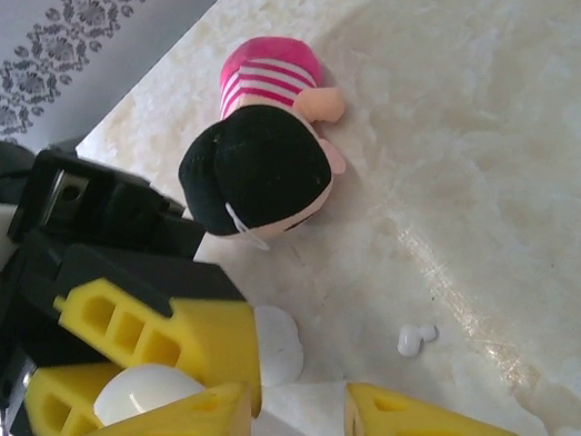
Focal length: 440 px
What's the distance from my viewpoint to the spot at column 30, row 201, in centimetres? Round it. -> Approx. 15 cm.
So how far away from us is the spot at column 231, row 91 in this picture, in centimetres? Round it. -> Approx. 36 cm.
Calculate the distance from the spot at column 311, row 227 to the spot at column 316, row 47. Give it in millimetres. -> Approx. 180 mm.
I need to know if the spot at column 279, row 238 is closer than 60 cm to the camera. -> Yes.
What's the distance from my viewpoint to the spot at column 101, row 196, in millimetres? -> Approx. 160 mm.
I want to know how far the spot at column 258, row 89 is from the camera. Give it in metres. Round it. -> Approx. 0.34 m.
